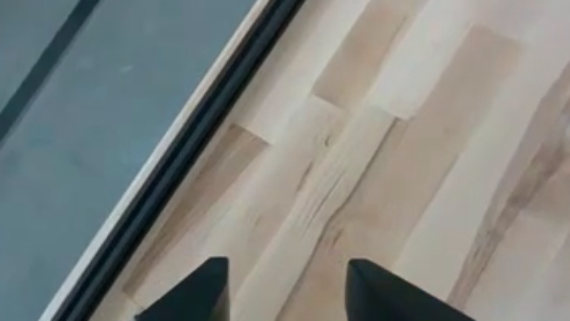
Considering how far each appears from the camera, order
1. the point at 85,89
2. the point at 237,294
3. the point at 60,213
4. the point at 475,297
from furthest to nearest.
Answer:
the point at 85,89
the point at 60,213
the point at 237,294
the point at 475,297

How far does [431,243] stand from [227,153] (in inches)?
7.20

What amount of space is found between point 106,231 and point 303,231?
0.174 m

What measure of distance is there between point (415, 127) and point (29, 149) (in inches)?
60.66

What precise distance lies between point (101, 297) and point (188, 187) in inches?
4.74

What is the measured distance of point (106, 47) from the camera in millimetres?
1731

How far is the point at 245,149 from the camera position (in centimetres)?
45.2

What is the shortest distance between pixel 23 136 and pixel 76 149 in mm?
228

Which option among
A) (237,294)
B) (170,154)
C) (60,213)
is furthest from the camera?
(60,213)

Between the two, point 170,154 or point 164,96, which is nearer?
point 170,154

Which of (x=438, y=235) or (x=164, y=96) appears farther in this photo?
(x=164, y=96)

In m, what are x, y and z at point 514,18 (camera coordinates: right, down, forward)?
(0.180, -0.112, 0.436)

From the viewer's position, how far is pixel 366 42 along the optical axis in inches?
18.15

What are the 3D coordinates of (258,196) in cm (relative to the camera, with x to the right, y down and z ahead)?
(-2.3, 3.0, 43.3)

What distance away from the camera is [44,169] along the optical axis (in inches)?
63.28

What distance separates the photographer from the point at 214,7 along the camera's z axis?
169.2 cm

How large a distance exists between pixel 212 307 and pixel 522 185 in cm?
35.9

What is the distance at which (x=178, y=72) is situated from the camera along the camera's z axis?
162.8 centimetres

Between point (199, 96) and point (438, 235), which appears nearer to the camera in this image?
point (438, 235)

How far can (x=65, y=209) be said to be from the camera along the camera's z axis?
1533 millimetres

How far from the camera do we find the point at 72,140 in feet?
5.331

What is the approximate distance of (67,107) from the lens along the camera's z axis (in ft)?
5.498

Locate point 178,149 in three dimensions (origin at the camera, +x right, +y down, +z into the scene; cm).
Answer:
(-9.4, -0.9, 45.6)
